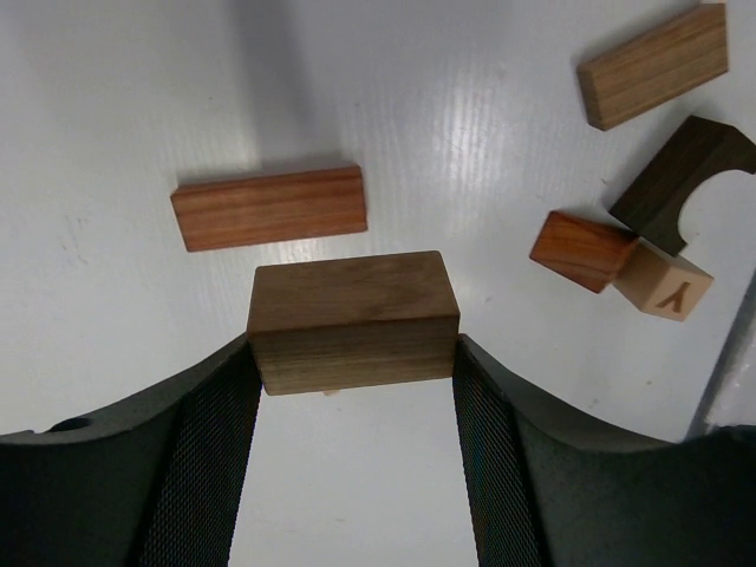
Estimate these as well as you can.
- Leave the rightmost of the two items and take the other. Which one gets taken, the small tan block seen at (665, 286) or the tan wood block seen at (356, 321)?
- The tan wood block
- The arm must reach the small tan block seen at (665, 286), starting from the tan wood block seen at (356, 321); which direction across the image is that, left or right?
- Right
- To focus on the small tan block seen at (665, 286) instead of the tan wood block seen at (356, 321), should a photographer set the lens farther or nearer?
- Farther
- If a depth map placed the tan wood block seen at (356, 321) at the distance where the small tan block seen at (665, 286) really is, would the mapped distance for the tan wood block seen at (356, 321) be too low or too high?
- Too high
